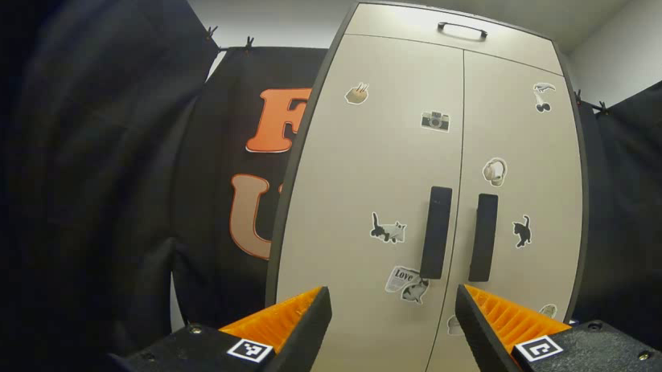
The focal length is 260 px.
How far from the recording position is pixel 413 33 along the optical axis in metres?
0.43

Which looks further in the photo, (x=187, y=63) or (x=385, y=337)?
(x=187, y=63)

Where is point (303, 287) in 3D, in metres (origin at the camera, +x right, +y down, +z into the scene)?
(-0.050, 0.178, 0.375)

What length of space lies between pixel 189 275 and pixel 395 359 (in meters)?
1.04

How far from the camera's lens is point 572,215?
29.3 cm

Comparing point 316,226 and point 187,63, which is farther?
point 187,63

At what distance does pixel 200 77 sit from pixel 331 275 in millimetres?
1317

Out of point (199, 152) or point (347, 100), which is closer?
point (347, 100)

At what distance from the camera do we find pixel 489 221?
12.03 inches

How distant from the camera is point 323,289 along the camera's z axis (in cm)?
15.5

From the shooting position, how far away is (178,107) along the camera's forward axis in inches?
40.08

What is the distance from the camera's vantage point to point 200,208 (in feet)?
3.45

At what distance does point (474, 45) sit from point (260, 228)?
1014mm

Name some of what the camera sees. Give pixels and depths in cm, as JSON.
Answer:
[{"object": "tall beige cabinet", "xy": [435, 207], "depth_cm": 32.1}]

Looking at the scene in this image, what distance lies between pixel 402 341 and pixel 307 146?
1.278 ft

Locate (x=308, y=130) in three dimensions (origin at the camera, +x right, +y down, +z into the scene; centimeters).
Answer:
(-4.0, -10.4, 42.3)

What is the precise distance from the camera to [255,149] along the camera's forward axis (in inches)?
42.68

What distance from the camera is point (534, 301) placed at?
11.24 inches
